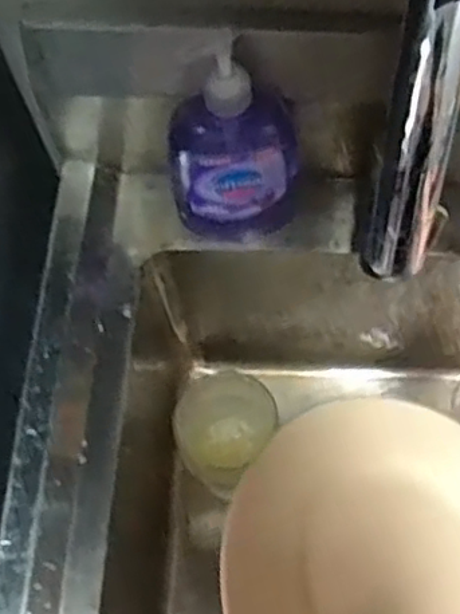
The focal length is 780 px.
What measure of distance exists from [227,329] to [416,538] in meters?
0.360

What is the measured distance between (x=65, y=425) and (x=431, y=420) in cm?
26.6

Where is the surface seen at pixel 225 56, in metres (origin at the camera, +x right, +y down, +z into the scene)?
(-0.002, -0.158, 0.499)

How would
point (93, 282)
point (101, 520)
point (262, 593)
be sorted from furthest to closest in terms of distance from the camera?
point (93, 282)
point (101, 520)
point (262, 593)

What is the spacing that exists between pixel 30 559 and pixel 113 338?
171 mm

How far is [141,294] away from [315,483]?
231mm

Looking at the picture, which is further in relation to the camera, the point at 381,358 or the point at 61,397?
the point at 381,358

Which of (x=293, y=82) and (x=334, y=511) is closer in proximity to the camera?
(x=334, y=511)

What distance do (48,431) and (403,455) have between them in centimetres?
25.4

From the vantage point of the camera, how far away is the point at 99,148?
67.4 cm

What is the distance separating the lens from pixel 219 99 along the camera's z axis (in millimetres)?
517

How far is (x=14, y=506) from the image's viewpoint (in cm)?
55.0

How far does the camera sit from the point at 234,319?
814 millimetres

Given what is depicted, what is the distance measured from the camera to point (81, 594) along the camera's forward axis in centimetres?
53.8

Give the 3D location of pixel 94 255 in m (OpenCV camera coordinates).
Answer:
(-0.108, -0.041, 0.638)

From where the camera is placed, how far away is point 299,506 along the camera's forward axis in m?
0.489

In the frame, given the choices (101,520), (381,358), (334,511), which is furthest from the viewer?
(381,358)

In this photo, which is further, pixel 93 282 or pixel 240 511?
pixel 93 282

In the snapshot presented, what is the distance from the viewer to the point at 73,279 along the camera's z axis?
62.3 centimetres

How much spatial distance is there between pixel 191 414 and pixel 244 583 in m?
0.284

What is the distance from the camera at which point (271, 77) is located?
1.845ft

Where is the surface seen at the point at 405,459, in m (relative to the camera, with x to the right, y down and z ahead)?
(0.122, 0.105, 0.530)

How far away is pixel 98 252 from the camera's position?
2.100 ft
